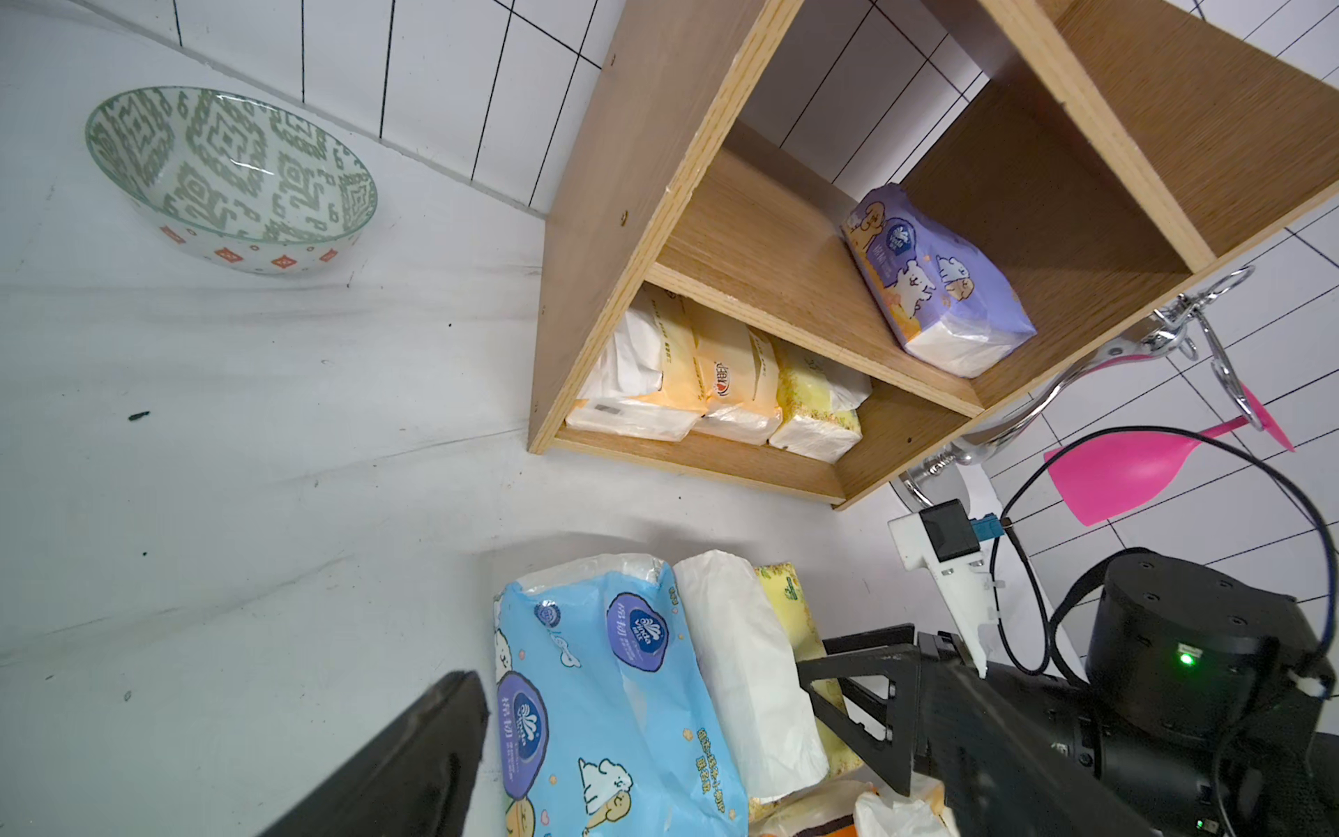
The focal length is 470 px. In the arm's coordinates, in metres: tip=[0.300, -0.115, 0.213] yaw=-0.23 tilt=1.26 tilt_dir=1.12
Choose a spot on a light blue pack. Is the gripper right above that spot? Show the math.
Light blue pack: at (616, 757)
Where the gripper would land: (460, 787)
Offset right in the image: about 0.050 m
Offset up in the image: about 0.008 m
Image right, in the arm's axes = (cos(yaw), sin(yaw)) = (cos(-0.23), sin(-0.23)) = (0.974, -0.228)
Image up, in the arm's axes = (-sin(yaw), cos(yaw)) = (0.228, 0.974)
Move = offset right * image right + offset up * image up = 0.050 * (0.974, -0.228) + 0.008 * (0.228, 0.974) = (0.051, -0.004) m
Goal = tip + move = (0.300, -0.115) + (0.051, -0.004) = (0.351, -0.119) m
Length of the move = sqrt(0.051^2 + (-0.004)^2) = 0.051 m
Lined up (within 0.02 m)? 0.051 >= 0.02, so no
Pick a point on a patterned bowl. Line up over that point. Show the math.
Patterned bowl: at (258, 193)
Where the gripper would land: (460, 787)
Offset right in the image: about -0.217 m
Offset up in the image: about 0.281 m
Image right, in the arm's axes = (cos(yaw), sin(yaw)) = (cos(-0.23), sin(-0.23)) = (0.974, -0.228)
Image up, in the arm's axes = (-sin(yaw), cos(yaw)) = (0.228, 0.974)
Move = offset right * image right + offset up * image up = -0.217 * (0.974, -0.228) + 0.281 * (0.228, 0.974) = (-0.147, 0.323) m
Goal = tip + move = (0.300, -0.115) + (-0.147, 0.323) = (0.153, 0.208) m
Length of the move = sqrt((-0.147)^2 + 0.323^2) = 0.355 m
Lined up before moving (within 0.02 m)? 0.355 >= 0.02, so no
